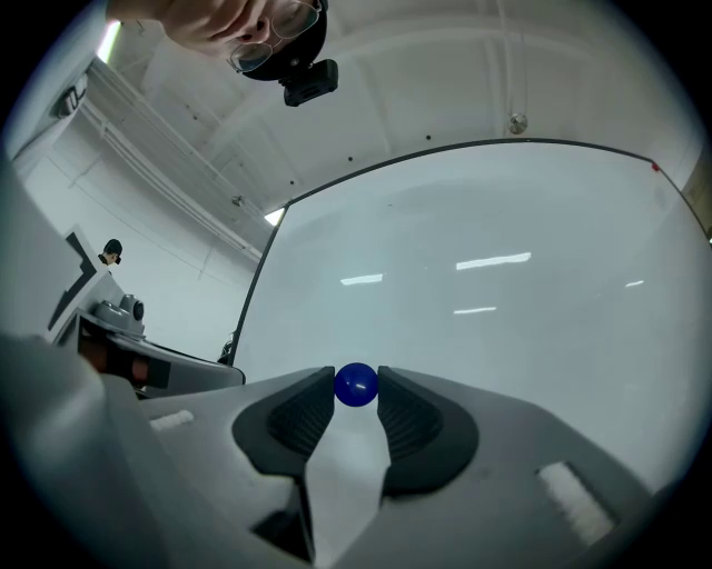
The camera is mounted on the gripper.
Give me the range from the camera to the point at (221, 253). Measure in cm. Just the number.
242
What depth does the camera see the point at (278, 286) at in cm? Just the number.
30
Distance of the small round blue magnet near (357, 383) from the lens in cm? Just the number.
10
Tell me how far into the scene the point at (218, 322) sits, measured from the camera. Measure in cm. Just the number.
232
Could you figure out which of the point at (501, 256) and the point at (257, 183) is farther away?
point at (257, 183)
Depth to the point at (283, 141), please. Measure in cm. Just the number.
172
How far does the point at (237, 285) lie from the point of view of this shot in cm? Just the number.
271
